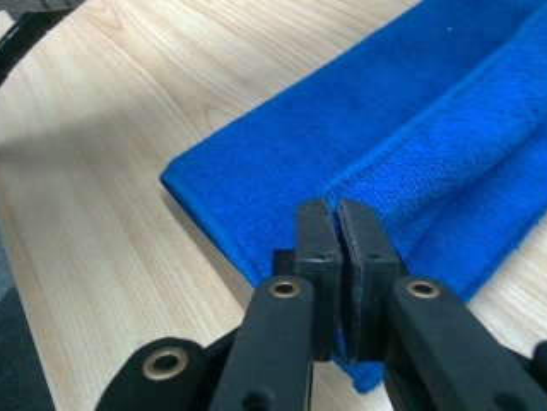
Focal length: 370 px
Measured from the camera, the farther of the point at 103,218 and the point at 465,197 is the point at 103,218.
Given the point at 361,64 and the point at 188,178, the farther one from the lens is the point at 361,64.
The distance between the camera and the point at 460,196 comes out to 6.0 inches.
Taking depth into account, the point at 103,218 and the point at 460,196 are 6.7 inches apart.
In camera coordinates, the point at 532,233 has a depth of 5.5 inches.
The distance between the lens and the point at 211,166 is 7.3 inches.
